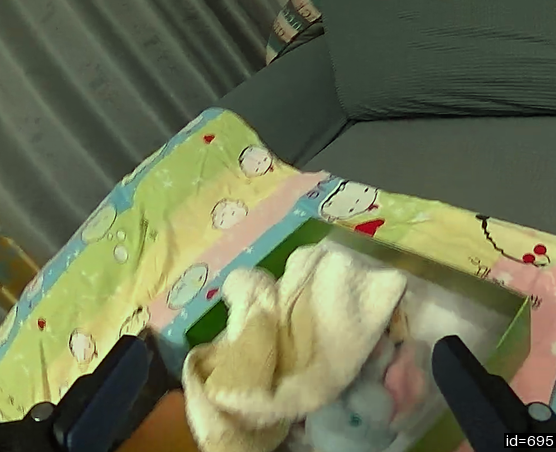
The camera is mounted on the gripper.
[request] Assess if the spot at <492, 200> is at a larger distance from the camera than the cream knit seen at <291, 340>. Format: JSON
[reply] {"answer": true}
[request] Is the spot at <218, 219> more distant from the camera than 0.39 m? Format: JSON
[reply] {"answer": true}
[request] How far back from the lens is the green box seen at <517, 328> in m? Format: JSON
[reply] {"answer_m": 0.161}
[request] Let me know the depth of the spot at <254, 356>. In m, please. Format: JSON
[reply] {"answer_m": 0.195}
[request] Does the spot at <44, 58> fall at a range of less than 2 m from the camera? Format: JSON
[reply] {"answer": true}
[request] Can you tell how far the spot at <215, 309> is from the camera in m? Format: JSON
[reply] {"answer_m": 0.365}
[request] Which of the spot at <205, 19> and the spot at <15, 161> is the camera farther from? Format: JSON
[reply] {"answer": "spot at <205, 19>"}
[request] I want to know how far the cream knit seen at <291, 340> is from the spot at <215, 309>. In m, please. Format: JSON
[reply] {"answer_m": 0.182}
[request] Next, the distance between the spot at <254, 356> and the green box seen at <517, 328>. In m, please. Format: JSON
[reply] {"answer_m": 0.163}
